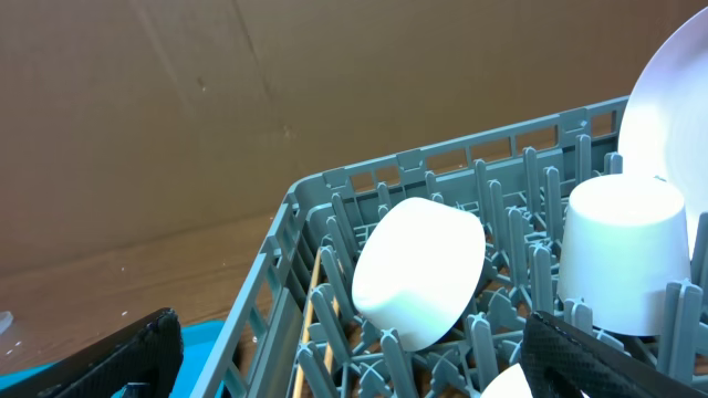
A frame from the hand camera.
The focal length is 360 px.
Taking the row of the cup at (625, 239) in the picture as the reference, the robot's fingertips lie below it.
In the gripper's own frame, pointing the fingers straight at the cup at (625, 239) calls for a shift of 157 mm right and 35 mm down.
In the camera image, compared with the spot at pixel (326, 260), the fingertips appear lower.
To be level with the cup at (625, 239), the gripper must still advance 105 mm.
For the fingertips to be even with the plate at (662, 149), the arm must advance 219 mm.
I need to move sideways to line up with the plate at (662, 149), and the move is 260 mm right.
